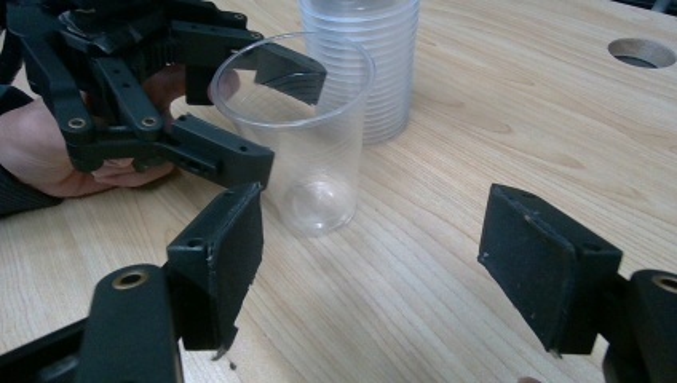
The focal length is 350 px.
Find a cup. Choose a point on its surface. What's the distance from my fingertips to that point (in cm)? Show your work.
Where the fingertips would meet: pixel (365, 211), depth ≈ 11.2 cm
Cup: pixel (288, 90), depth ≈ 19.1 cm
Forward = object depth − fingertip depth = 19.1 − 11.2 = 7.9 cm
Right of the fingertips ≈ -3.6 cm
Down from the fingertips ≈ -6.2 cm
Straight-line distance = √(forward² + right² + down²) = √(7.9² + (-3.6)² + (-6.2)²) = 10.7 cm
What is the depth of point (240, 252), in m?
0.08
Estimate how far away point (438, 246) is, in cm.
19.6
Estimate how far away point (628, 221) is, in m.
0.20
